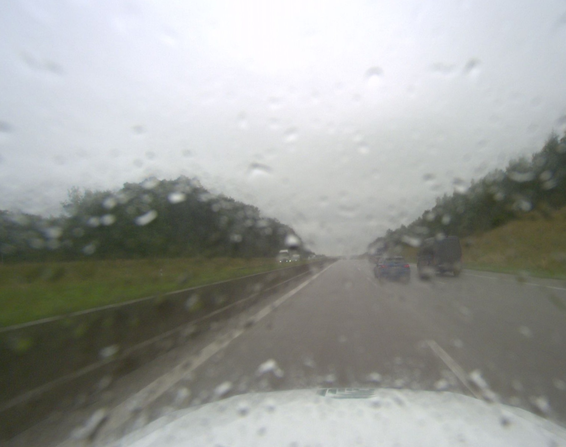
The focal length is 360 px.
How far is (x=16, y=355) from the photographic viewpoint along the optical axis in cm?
377

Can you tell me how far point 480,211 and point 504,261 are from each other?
94.9ft

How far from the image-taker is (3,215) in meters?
48.7

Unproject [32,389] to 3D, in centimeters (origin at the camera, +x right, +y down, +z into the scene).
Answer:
(-233, 158, 376)

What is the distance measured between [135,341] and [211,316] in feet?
9.00

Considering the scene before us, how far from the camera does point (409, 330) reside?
6724 mm

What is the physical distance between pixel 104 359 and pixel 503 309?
8888 mm

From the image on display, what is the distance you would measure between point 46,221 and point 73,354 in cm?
5931

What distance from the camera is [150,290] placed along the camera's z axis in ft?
24.7

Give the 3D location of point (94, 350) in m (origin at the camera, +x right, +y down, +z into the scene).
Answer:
(-2.23, 1.55, 4.72)

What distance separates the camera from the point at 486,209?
5621 cm

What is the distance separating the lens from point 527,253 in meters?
29.4

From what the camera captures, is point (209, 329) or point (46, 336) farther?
point (209, 329)

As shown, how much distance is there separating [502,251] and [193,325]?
37694mm

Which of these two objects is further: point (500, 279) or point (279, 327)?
point (500, 279)

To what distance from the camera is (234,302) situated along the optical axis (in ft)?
32.2

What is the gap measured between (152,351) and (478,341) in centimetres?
527

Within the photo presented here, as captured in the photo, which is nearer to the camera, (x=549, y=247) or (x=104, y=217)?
(x=549, y=247)

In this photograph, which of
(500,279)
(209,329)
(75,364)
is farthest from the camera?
(500,279)

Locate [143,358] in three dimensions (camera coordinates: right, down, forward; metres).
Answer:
(-1.93, 1.92, 5.41)

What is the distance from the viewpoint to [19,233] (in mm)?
48656

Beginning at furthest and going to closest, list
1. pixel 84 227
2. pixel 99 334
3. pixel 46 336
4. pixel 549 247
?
1. pixel 84 227
2. pixel 549 247
3. pixel 99 334
4. pixel 46 336

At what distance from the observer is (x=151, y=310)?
5977 millimetres
